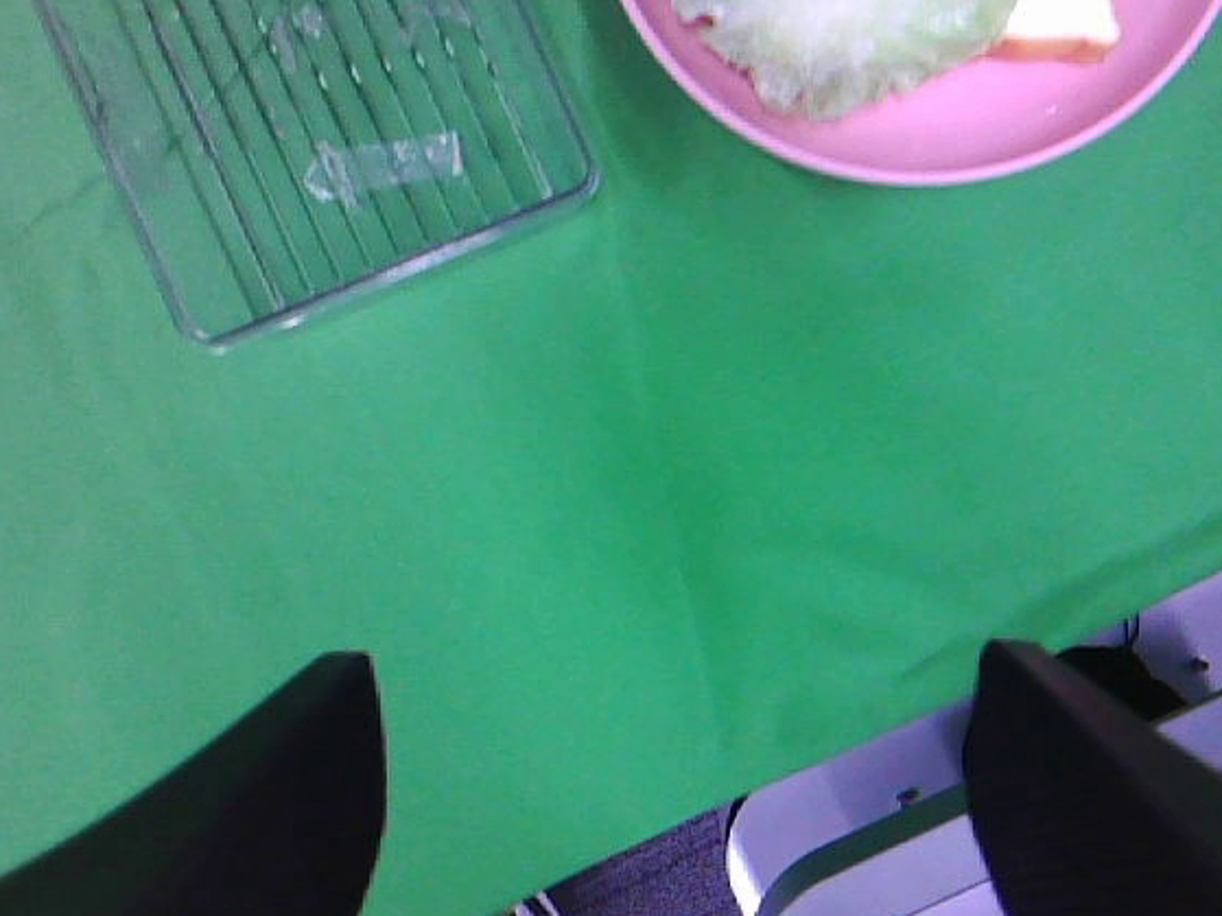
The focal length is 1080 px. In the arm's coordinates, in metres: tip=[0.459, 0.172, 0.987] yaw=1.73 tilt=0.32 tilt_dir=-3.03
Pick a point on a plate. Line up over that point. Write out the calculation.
Plate: at (991, 116)
Spot straight below the gripper: (644, 503)
Error right in the picture ≈ 0.115 m
Error up in the picture ≈ 0.134 m
Picture right, in the arm's axes = (cos(yaw), sin(yaw)) = (cos(1.73), sin(1.73)) = (-0.159, 0.987)
Picture up, in the arm's axes = (-sin(yaw), cos(yaw)) = (-0.987, -0.159)
Move = error right × picture right + error up × picture up = 0.115 × (-0.159, 0.987) + 0.134 × (-0.987, -0.159) = (-0.151, 0.092) m
Target = tip + move = (0.459, 0.172) + (-0.151, 0.092) = (0.308, 0.264) m
Length of the move = √((-0.151)² + 0.092²) = 0.177 m
Lined up before moving (within 0.02 m)? 0.177 ≥ 0.02, so no
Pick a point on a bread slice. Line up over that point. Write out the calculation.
Bread slice: at (1063, 16)
Spot straight below the gripper: (644, 503)
Error right in the picture ≈ 0.133 m
Error up in the picture ≈ 0.164 m
Picture right, in the arm's axes = (cos(yaw), sin(yaw)) = (cos(1.73), sin(1.73)) = (-0.159, 0.987)
Picture up, in the arm's axes = (-sin(yaw), cos(yaw)) = (-0.987, -0.159)
Move = error right × picture right + error up × picture up = 0.133 × (-0.159, 0.987) + 0.164 × (-0.987, -0.159) = (-0.183, 0.105) m
Target = tip + move = (0.459, 0.172) + (-0.183, 0.105) = (0.276, 0.277) m
Length of the move = √((-0.183)² + 0.105²) = 0.211 m
Lined up before moving (within 0.02 m)? 0.211 ≥ 0.02, so no
